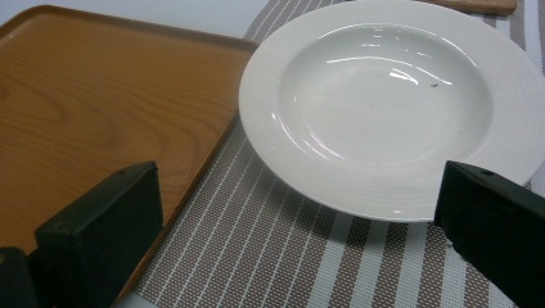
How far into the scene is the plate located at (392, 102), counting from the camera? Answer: I'd say 22.8 centimetres.
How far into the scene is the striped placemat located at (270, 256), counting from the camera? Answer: I'd say 18.3 centimetres.
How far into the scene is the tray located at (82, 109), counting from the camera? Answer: I'd say 27.6 centimetres.
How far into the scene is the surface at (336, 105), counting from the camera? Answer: I'd say 23.2 centimetres.
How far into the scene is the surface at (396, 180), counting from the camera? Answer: I'd say 18.1 centimetres.
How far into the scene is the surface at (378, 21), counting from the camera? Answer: I'd say 24.8 centimetres.
